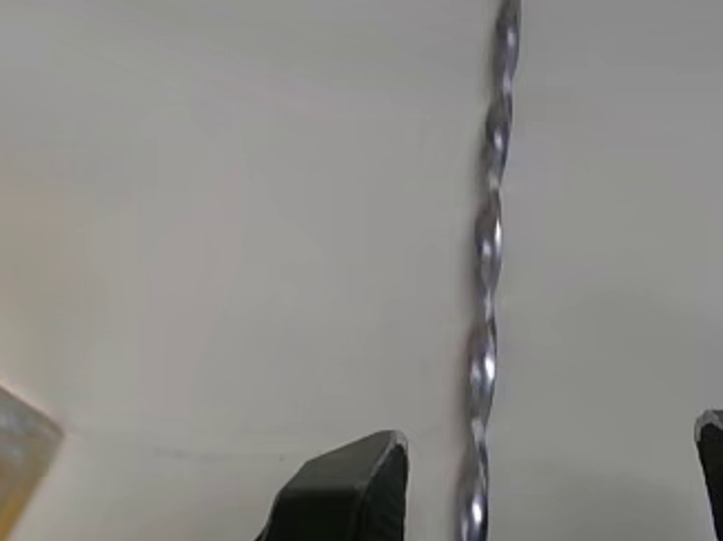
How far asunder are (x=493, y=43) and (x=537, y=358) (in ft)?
0.196

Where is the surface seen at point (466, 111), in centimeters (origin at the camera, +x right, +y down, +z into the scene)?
(1.8, -2.6, 14.8)

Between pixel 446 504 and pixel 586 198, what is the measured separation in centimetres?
5.3

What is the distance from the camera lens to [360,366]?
129mm

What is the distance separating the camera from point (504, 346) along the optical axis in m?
0.126

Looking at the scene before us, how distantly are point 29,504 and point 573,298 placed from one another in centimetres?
8.4

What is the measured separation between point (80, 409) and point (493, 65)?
0.086 meters

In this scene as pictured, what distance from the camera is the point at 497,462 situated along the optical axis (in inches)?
4.61

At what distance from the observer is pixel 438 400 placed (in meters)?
0.124

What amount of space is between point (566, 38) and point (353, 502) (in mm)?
105

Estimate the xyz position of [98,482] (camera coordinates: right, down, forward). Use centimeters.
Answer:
(-3.7, 3.0, 12.8)

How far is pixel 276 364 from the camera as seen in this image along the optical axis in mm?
132

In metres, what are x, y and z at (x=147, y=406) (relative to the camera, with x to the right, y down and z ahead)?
(-0.031, 0.020, 0.133)

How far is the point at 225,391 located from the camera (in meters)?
0.131

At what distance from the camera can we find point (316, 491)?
0.075 m

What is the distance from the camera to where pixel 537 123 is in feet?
0.475

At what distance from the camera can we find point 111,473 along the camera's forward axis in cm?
12.8
